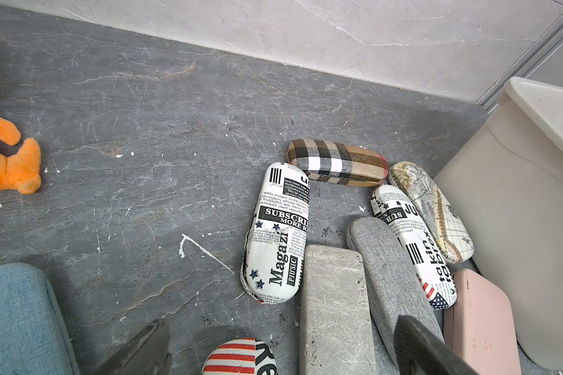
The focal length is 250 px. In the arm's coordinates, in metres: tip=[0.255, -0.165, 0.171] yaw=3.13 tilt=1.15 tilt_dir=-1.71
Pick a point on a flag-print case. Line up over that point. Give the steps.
Flag-print case: pixel (237, 368)
Spot straight below the gripper: (240, 370)
Error right in the image ≈ -0.002 m
Error up in the image ≈ 0.002 m
Image right, in the arm's axes = (cos(yaw), sin(yaw)) = (cos(3.13), sin(3.13)) = (-1.000, 0.012)
Image up, in the arm's axes = (-sin(yaw), cos(yaw)) = (-0.012, -1.000)
Move = error right * image right + error up * image up = -0.002 * (-1.000, 0.012) + 0.002 * (-0.012, -1.000) = (0.002, -0.002) m
Target = tip + move = (0.255, -0.165) + (0.002, -0.002) = (0.257, -0.167) m
Length of the move = sqrt(0.002^2 + (-0.002)^2) = 0.003 m
Lined up before the move (within 0.02 m)? 0.003 < 0.02, so yes
